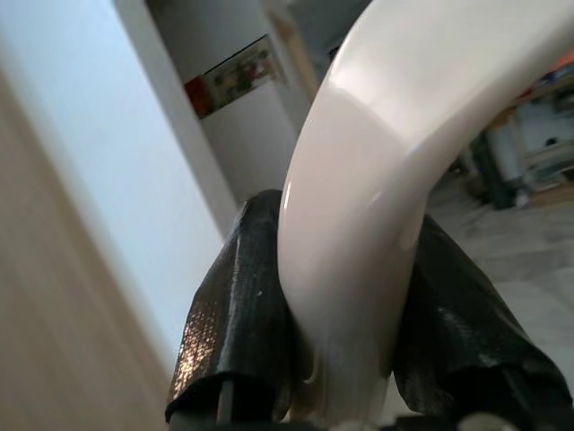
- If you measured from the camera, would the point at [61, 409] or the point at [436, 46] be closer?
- It's the point at [436, 46].
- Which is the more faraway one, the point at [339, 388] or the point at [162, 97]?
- The point at [162, 97] sits farther back.
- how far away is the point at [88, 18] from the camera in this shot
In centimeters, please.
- I'd estimate 93.6 centimeters.
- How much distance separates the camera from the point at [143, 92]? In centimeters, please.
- About 95.0 centimeters.
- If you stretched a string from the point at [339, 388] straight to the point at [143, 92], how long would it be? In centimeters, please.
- Straight line: 102.2 centimeters.
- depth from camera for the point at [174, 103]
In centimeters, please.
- Roughly 101.4 centimeters from the viewpoint.
